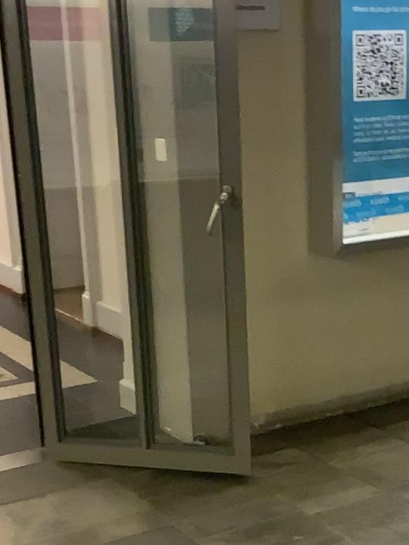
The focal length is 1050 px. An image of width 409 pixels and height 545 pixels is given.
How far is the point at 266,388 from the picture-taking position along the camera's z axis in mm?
4392

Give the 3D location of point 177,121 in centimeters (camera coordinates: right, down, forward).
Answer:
(-10, -54, 386)

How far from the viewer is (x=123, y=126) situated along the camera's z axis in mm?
4229

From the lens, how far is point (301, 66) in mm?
4213

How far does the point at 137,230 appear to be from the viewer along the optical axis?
14.2ft

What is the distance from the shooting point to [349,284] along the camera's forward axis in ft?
14.8

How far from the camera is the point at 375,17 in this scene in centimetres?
433

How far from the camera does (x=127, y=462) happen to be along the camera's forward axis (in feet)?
13.0

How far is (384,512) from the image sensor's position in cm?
353

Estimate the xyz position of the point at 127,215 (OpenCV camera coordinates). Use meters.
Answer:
(-0.31, -0.23, 4.31)

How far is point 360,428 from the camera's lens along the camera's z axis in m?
4.37
